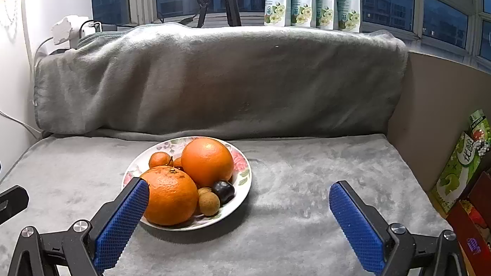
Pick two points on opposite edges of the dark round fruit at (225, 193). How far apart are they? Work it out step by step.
Real size ≈ 2.6 cm
Opposite edges: (217, 182), (230, 200)
Apparent size = sqrt((230 - 217)^2 + (200 - 182)^2) = 22 px
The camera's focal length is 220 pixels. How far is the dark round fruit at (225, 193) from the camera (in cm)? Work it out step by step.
Depth = focal length * real size / apparent size = 220 * 2.6 / 22 = 26.0 cm
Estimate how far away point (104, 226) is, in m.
0.065
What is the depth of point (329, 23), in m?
0.452
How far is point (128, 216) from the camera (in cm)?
8.2
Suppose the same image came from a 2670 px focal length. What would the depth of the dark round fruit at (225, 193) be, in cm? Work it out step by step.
Depth = focal length * real size / apparent size = 2670 * 2.6 / 22 = 315.5 cm
